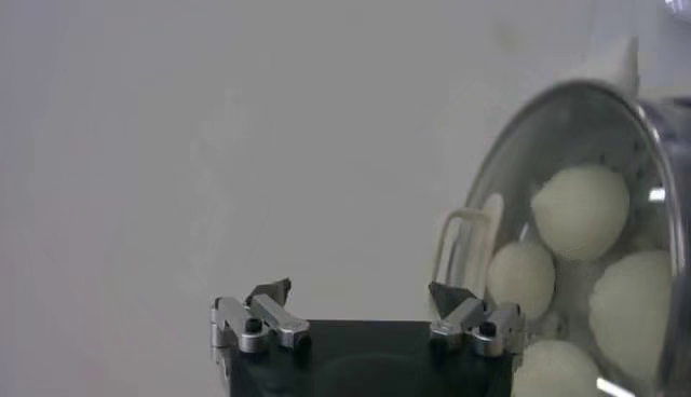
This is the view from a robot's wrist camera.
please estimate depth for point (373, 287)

Approx. 0.585 m

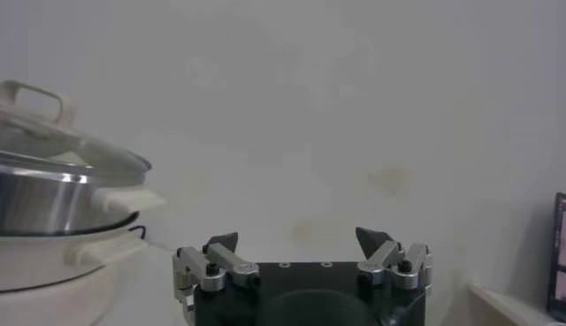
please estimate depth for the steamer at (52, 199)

Approx. 0.278 m

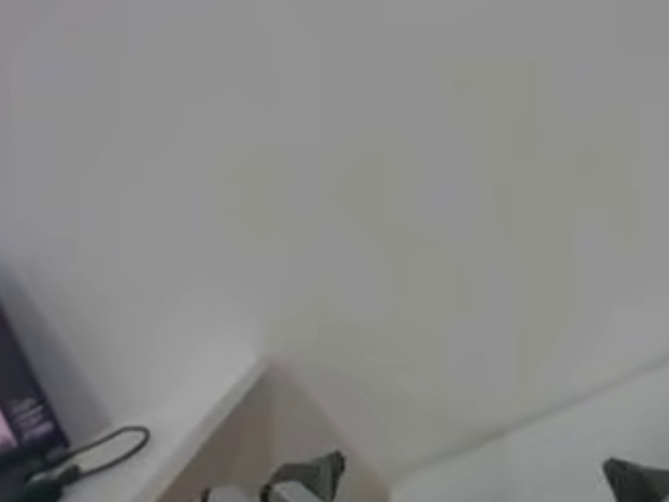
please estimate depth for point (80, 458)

Approx. 0.721 m

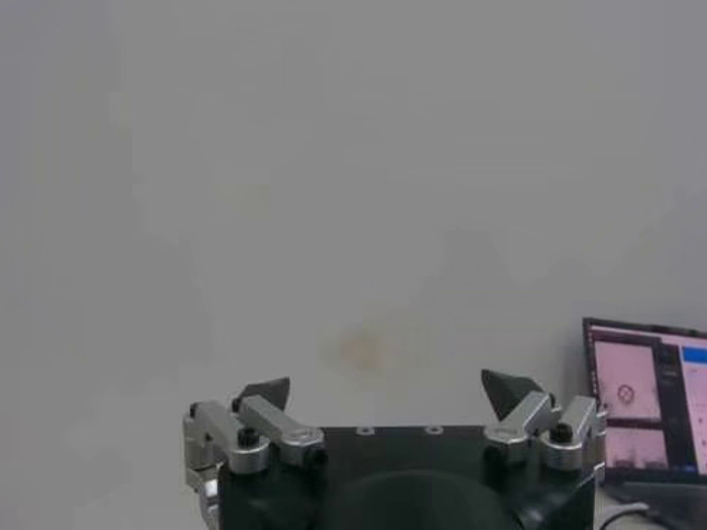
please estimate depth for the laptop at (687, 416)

Approx. 0.714 m

